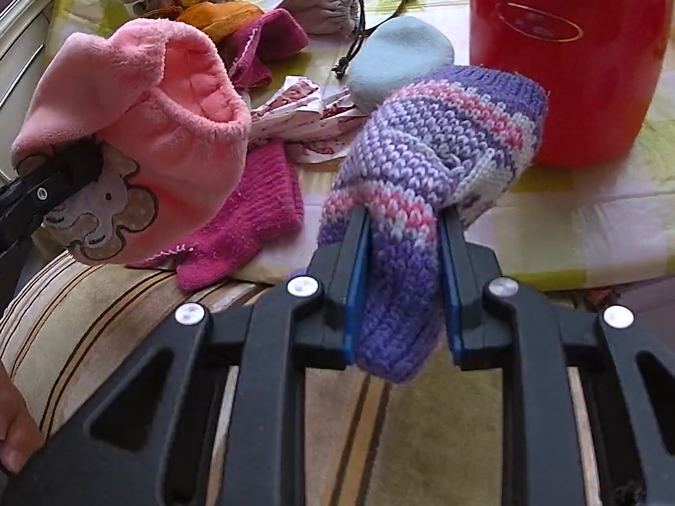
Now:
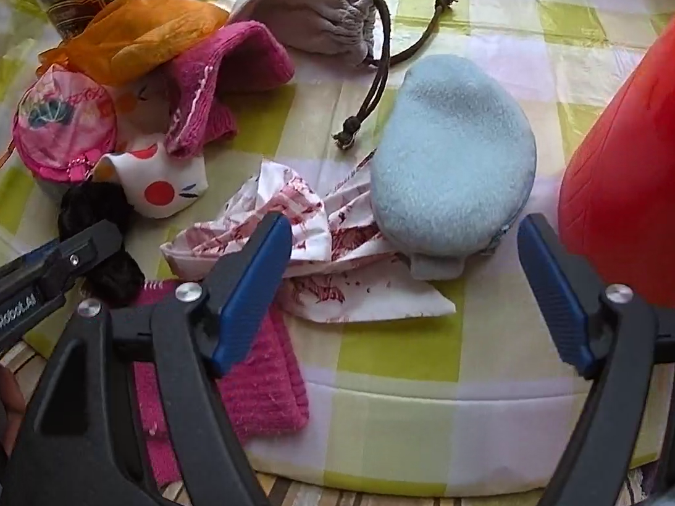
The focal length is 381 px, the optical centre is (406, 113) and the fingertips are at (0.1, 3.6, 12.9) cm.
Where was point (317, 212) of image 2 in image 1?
[315, 92]
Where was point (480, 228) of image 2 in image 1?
[406, 84]
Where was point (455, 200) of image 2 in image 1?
[393, 74]
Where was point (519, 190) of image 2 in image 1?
[436, 70]
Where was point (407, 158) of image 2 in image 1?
[367, 60]
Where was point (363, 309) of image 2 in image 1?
[344, 150]
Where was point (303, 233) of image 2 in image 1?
[306, 101]
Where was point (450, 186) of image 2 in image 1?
[391, 69]
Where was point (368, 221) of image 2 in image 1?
[351, 105]
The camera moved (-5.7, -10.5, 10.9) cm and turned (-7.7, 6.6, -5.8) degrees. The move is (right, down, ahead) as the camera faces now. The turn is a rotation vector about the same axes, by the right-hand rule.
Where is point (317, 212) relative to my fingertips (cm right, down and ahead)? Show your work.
In image 1: (315, 92)
Lens distortion: small
With the camera's turn undone = (315, 92) rotated by (7.7, -6.6, 5.8) degrees = (270, 26)
Disparity in y = 26 - 212 = -186 px
Pixels from centre = 26 - 113 = -87 px
Depth = (focal length · move down - pixels from centre · move ahead) / disparity = (381 · (-10.5) - (-87) · 10.9) / (-186) = (-4000.5 - (-948.3)) / (-186) = -3052.2 / (-186) = 16.4 cm
Right of the camera ≈ -4.0 cm
Down from the camera ≈ 4.5 cm
From the fingertips = (right, down, depth) - fingertips = (-4.0, 4.5, 16.4) - (0.1, 3.6, 12.9) = (-4.1, 0.9, 3.5) cm
Between the fingers? no
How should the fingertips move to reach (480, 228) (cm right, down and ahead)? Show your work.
In image 1: (406, 84)
Lens distortion: small
With the camera's turn undone = (406, 84) rotated by (7.7, -6.6, 5.8) degrees = (367, 29)
Disparity in y = 29 - 228 = -199 px
Pixels from centre = 29 - 113 = -84 px
Depth = (focal length · move down - pixels from centre · move ahead) / disparity = (381 · (-10.5) - (-84) · 10.9) / (-199) = (-4000.5 - (-915.6)) / (-199) = -3084.9 / (-199) = 15.5 cm
Right of the camera ≈ 3.1 cm
Down from the camera ≈ 4.9 cm
From the fingertips = (right, down, depth) - fingertips = (3.1, 4.9, 15.5) - (0.1, 3.6, 12.9) = (3.0, 1.3, 2.6) cm
Between the fingers? no
